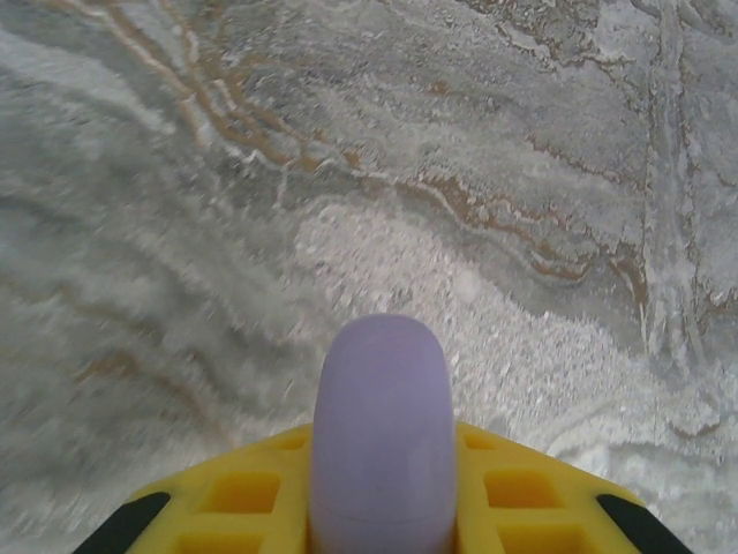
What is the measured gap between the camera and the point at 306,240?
144 mm

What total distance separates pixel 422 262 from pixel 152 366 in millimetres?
92

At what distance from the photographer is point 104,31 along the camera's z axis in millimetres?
124

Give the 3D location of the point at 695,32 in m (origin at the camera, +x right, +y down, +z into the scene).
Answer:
(0.186, -0.138, 0.253)

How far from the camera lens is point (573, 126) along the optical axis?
0.202 meters

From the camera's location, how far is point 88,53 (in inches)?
4.81

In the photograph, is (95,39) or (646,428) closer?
(95,39)

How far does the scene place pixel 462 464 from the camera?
0.229 ft

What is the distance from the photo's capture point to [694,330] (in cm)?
22.4

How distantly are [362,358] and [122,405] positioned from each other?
0.085m

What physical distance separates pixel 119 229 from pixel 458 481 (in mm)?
107

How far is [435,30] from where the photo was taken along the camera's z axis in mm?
174

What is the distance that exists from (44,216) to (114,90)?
3.9 centimetres

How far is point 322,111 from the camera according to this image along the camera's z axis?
15.0 cm

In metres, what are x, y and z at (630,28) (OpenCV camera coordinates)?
(0.134, -0.127, 0.228)

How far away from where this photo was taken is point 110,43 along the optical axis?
12.5 cm

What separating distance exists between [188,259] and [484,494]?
0.100m

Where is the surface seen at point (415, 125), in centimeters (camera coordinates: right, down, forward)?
(1.8, -5.6, 16.6)

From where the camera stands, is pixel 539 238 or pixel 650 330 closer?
pixel 539 238

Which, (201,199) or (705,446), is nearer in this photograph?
(201,199)

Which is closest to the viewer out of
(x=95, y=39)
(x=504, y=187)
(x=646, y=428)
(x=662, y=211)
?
(x=95, y=39)

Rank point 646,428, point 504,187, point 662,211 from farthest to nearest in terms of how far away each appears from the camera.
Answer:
point 662,211
point 646,428
point 504,187
